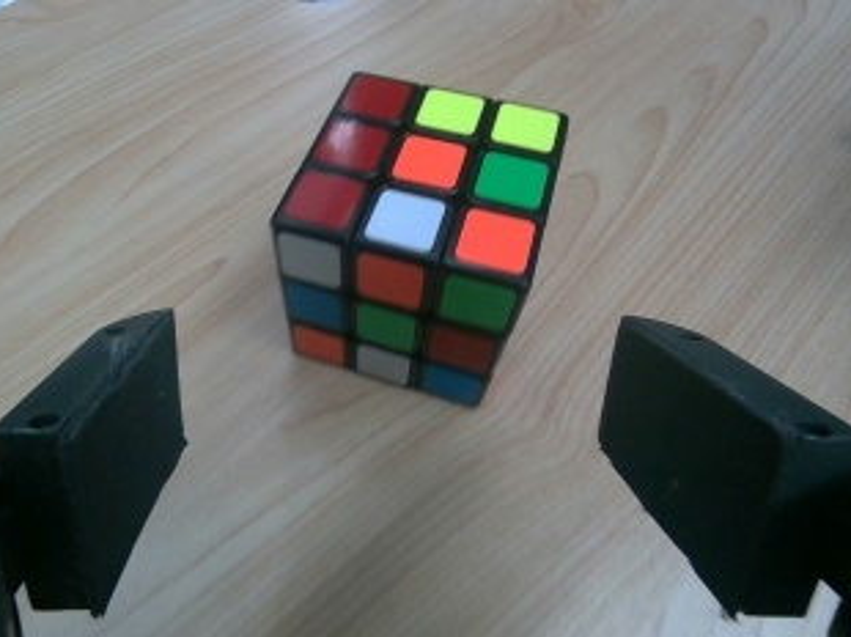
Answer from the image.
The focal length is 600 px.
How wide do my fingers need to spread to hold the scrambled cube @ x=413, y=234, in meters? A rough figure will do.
The scrambled cube @ x=413, y=234: about 0.05 m.
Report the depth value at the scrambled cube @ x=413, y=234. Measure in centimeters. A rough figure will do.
The camera is 12 cm from the scrambled cube @ x=413, y=234.
